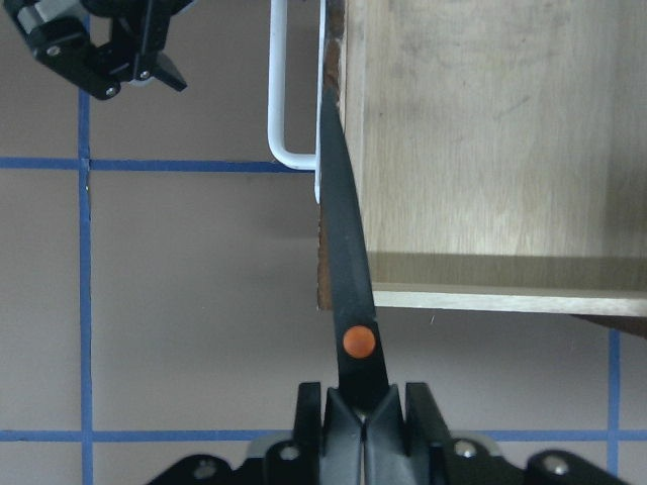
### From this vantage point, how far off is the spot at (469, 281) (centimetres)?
30.5 cm from the camera.

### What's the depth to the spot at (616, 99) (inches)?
About 11.6 in from the camera.

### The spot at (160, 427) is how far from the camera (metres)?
0.424 m from the camera.

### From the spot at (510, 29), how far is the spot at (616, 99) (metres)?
Around 0.080 m, point to point.

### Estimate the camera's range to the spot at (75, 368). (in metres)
The spot at (75, 368) sits about 0.422 m away.

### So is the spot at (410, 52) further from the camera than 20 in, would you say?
No.

